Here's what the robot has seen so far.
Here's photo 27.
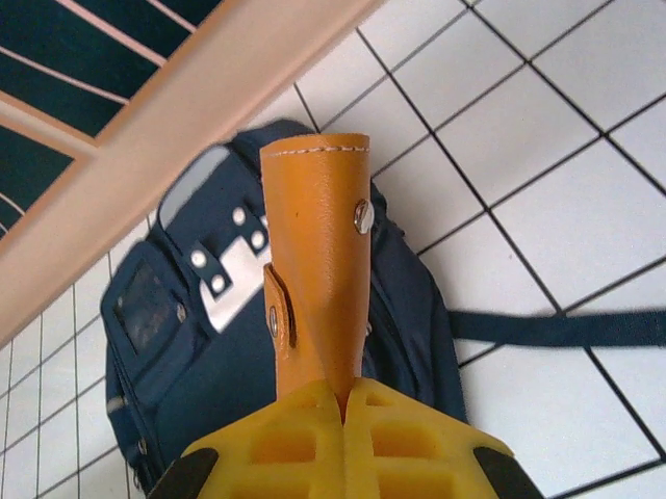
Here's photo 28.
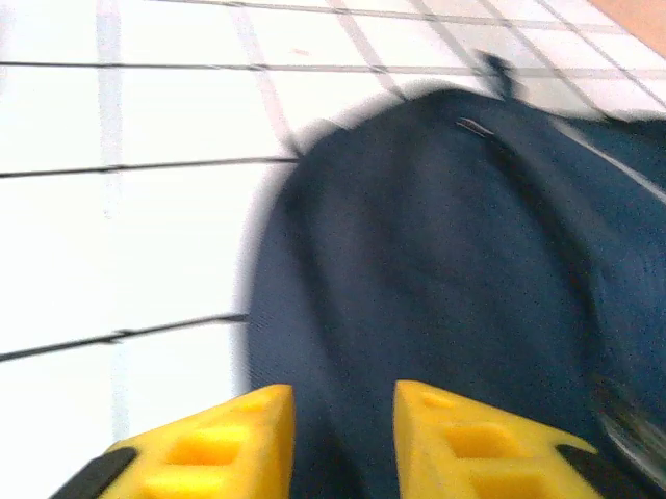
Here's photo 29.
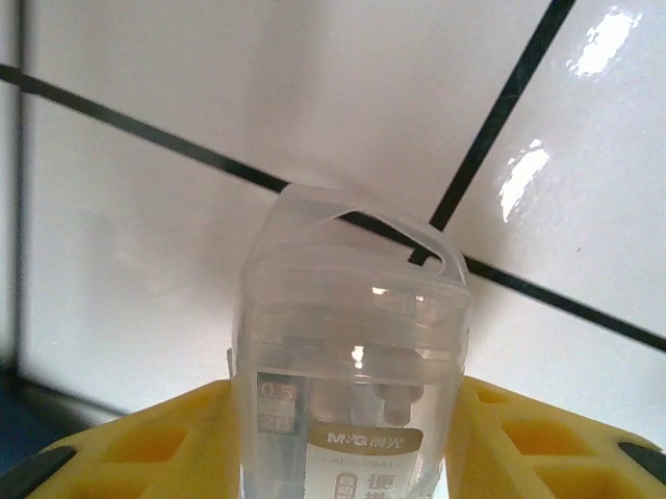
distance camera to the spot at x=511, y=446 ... 6 centimetres.
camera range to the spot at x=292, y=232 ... 10 centimetres.
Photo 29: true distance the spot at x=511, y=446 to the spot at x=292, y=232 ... 6 centimetres.
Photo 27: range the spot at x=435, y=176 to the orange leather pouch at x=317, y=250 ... 32 centimetres.
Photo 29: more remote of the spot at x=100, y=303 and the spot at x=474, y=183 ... The spot at x=100, y=303.
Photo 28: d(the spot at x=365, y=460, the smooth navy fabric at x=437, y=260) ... 9 centimetres.
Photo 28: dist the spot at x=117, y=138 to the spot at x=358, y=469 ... 21 centimetres.
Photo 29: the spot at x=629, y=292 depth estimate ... 10 centimetres.
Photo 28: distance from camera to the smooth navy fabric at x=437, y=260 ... 19 centimetres.
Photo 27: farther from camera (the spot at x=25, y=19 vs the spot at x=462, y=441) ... The spot at x=25, y=19.
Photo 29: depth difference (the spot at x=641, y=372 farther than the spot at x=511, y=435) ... 4 centimetres.
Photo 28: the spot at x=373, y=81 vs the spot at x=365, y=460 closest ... The spot at x=365, y=460.
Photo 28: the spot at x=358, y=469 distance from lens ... 15 centimetres.
